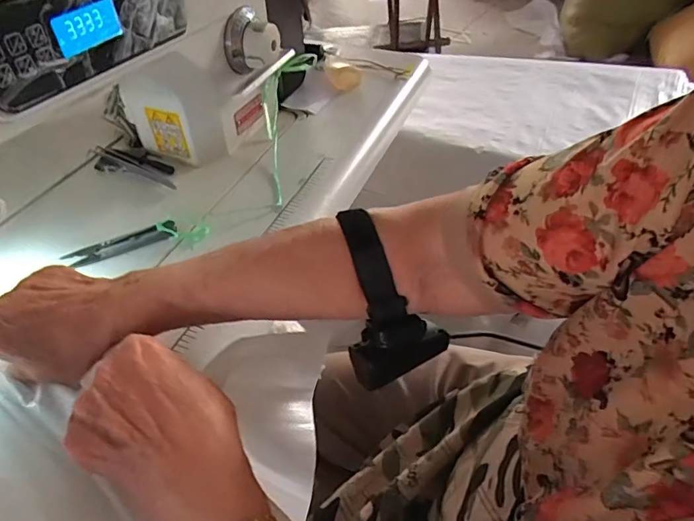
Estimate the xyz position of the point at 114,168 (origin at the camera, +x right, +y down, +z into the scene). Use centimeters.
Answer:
(-24.5, -9.7, 51.5)

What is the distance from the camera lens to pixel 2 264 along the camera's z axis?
1.418 feet

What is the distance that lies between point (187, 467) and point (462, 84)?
869 mm

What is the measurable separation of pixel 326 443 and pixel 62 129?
0.469 meters

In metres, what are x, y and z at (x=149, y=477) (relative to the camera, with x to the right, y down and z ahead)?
(-0.098, 0.108, 0.243)

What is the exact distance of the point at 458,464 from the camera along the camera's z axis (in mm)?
407

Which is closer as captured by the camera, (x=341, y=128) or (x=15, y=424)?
(x=15, y=424)

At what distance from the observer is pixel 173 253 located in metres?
0.432

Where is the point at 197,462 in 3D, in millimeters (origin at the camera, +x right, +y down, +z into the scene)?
(-75, 101, 243)

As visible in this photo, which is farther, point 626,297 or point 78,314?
point 78,314

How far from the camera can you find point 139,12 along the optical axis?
37.4 cm

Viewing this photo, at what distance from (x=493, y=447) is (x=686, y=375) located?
0.610ft

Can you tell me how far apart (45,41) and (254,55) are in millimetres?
205

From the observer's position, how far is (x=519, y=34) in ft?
5.327

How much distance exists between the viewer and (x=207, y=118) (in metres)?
0.495

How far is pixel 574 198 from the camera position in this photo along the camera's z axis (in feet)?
0.814

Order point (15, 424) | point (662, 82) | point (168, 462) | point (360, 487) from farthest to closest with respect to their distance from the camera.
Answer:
point (662, 82) > point (360, 487) > point (15, 424) > point (168, 462)

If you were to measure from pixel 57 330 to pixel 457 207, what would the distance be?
10.42 inches

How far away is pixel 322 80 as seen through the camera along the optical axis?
611 mm

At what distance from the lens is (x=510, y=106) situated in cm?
85.2

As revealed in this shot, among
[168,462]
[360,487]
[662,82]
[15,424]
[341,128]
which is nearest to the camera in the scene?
[168,462]

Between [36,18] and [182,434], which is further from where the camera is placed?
[36,18]

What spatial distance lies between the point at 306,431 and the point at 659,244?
0.256m
